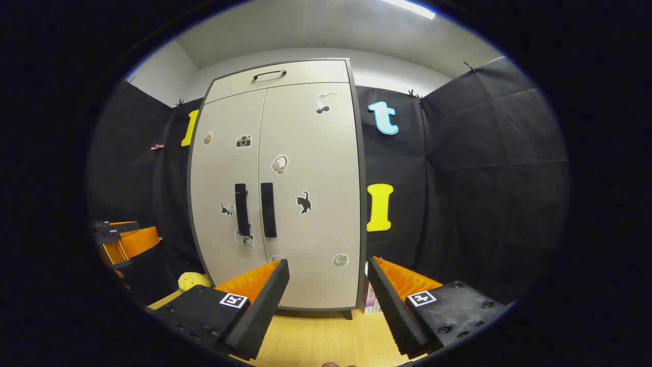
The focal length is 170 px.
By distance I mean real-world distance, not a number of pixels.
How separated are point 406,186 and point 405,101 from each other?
68.3cm

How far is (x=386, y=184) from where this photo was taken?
0.86 metres

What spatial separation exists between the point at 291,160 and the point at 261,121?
0.16 meters

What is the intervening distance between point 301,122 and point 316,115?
4.3 centimetres

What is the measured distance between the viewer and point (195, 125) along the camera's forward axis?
390mm

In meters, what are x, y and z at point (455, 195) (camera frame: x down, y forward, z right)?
(0.051, 0.671, 0.684)

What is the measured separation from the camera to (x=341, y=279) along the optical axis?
0.39 meters

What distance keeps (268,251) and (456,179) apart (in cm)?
92.7

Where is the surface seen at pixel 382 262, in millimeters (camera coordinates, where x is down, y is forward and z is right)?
(77, 128, 50)

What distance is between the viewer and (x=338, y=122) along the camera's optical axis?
38.7 centimetres

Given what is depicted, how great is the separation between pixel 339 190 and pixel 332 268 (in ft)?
0.78

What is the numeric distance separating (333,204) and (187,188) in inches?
18.83

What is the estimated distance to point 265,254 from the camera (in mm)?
392

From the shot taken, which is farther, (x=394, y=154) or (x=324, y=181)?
(x=394, y=154)

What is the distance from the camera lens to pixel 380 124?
868 millimetres

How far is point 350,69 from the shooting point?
390mm

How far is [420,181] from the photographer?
0.88 m

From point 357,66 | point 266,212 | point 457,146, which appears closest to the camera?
point 266,212

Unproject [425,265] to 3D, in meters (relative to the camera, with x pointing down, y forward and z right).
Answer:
(0.559, 0.787, 0.621)

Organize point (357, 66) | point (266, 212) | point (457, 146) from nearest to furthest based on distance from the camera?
1. point (266, 212)
2. point (457, 146)
3. point (357, 66)

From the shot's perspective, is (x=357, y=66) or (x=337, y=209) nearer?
(x=337, y=209)

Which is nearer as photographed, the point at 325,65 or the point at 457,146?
the point at 325,65

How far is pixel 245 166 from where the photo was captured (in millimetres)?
388
